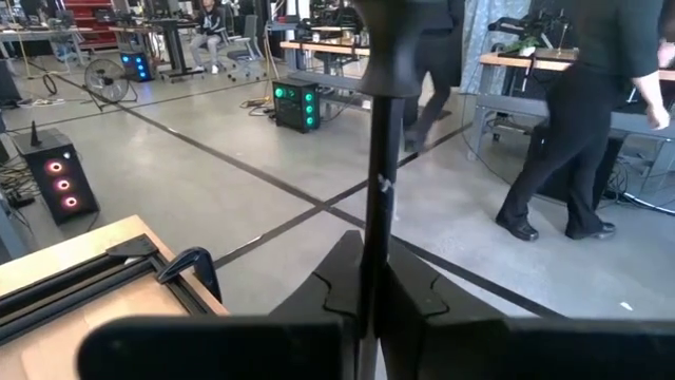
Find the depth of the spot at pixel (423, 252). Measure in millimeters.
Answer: 1838 mm
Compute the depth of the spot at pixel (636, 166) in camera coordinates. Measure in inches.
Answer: 85.7 in
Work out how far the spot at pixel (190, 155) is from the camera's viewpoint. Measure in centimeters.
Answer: 312.2 cm
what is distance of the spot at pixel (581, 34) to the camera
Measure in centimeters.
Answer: 143.8 cm
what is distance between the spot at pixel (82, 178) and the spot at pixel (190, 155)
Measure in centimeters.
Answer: 103.5 cm
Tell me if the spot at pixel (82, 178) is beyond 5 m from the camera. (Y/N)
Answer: N
